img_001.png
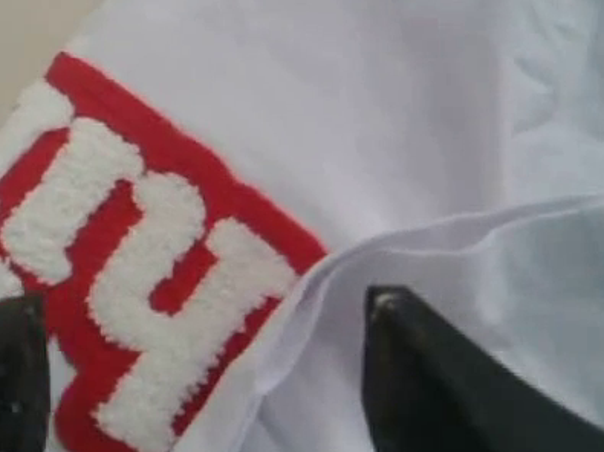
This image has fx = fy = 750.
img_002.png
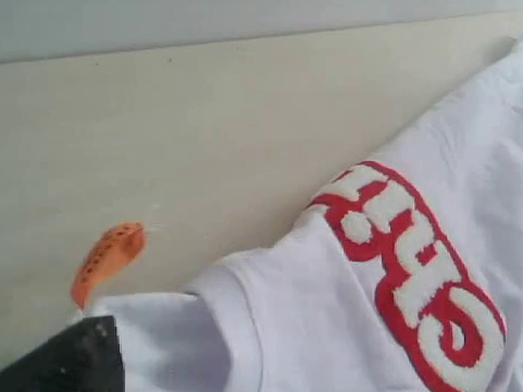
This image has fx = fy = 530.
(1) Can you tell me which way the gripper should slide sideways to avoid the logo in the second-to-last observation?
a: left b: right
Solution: b
